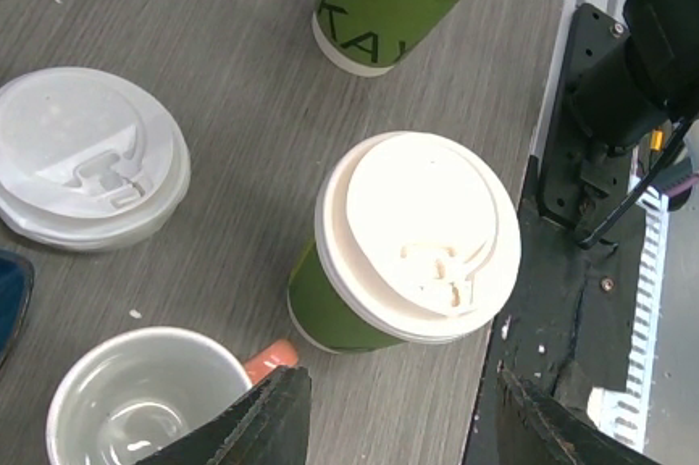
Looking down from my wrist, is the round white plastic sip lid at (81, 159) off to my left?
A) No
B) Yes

B

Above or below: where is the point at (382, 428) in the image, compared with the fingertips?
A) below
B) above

A

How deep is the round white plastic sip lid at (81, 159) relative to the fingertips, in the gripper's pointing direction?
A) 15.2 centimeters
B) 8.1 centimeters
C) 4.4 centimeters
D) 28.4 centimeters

A

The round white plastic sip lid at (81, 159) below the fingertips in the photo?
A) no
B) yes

A

